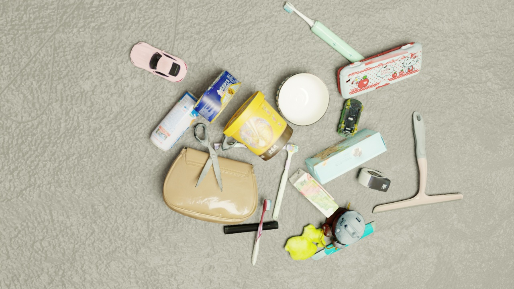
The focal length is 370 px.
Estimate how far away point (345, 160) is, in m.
0.833
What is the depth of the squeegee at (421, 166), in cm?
90.9
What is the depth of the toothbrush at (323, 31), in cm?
82.8
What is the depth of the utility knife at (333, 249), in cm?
92.9
